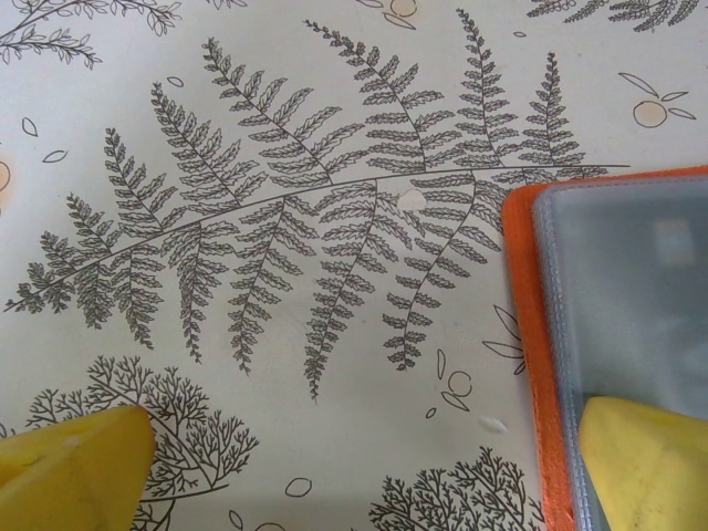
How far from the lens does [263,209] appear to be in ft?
0.372

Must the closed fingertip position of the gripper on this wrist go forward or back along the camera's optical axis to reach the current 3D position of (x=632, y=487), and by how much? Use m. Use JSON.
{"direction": "back", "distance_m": 0.017}

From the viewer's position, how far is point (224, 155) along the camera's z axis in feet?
0.382

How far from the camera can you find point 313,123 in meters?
0.117

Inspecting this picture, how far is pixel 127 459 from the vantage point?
0.086 metres

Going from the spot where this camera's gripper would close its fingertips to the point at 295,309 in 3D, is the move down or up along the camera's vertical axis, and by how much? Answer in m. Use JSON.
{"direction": "up", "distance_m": 0.024}

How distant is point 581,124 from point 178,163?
0.109m

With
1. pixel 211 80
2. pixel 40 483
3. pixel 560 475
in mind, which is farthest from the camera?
pixel 211 80

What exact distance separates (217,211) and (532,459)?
3.91 inches

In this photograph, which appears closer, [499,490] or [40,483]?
[40,483]

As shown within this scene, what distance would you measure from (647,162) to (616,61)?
0.098 feet

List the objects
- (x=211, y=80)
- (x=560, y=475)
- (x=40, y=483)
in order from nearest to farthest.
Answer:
(x=40, y=483), (x=560, y=475), (x=211, y=80)

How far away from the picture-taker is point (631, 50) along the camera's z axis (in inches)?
4.61

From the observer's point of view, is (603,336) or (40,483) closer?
(40,483)

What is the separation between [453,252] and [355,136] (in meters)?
0.040

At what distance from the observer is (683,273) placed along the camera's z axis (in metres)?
0.098

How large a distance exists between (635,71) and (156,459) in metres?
0.160

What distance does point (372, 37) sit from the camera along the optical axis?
121 millimetres

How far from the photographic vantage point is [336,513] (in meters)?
0.100

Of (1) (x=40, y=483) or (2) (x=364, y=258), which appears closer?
(1) (x=40, y=483)

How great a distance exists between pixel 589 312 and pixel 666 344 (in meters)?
0.018

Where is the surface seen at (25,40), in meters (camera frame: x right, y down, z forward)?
(-0.097, -0.066, 0.125)

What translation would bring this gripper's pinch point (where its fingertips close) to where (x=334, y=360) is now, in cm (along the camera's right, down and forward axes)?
(-0.7, -1.1, 1.2)

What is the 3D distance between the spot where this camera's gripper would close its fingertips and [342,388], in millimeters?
13

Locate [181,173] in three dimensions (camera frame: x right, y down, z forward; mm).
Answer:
(-48, -25, 116)

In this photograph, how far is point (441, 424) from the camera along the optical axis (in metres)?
0.102

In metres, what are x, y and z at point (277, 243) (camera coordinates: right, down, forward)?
(-0.021, -0.006, 0.112)
